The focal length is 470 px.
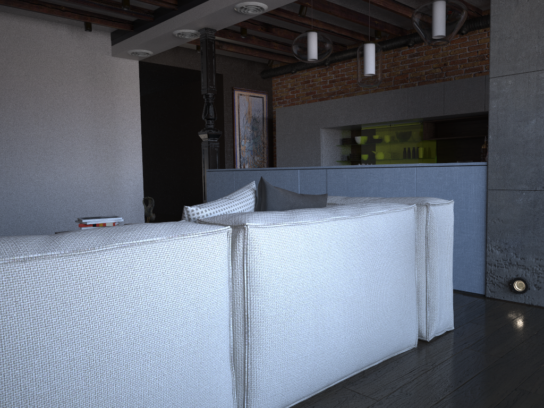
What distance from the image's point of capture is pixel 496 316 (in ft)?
8.37

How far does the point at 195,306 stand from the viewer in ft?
4.18

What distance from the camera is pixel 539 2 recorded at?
103 inches

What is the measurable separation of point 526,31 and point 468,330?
170cm

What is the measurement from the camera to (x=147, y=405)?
116cm

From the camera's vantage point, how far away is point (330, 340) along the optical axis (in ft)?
5.39

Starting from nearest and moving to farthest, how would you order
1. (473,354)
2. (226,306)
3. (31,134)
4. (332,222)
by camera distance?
(226,306)
(332,222)
(473,354)
(31,134)

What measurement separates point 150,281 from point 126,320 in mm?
112

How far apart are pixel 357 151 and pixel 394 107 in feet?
4.57

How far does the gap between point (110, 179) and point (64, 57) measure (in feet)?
5.46

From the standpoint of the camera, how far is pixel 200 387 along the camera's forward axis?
1.29m

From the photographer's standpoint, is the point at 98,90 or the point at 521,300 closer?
the point at 521,300

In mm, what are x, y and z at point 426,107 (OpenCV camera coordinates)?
(1838, -1185, 5612)

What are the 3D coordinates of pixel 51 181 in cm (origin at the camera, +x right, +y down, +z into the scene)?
(-280, -33, 598)

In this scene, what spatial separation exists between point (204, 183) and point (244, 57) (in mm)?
3395

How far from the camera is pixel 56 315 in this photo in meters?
1.03

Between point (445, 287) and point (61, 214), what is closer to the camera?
point (445, 287)

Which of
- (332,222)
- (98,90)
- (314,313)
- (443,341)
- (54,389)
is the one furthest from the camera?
(98,90)

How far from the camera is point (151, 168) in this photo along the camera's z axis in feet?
31.7

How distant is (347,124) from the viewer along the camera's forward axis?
6467 millimetres

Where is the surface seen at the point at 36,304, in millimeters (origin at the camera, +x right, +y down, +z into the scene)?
(-503, 208, 1008)

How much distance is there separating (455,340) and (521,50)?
66.5 inches

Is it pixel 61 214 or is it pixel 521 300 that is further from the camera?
pixel 61 214
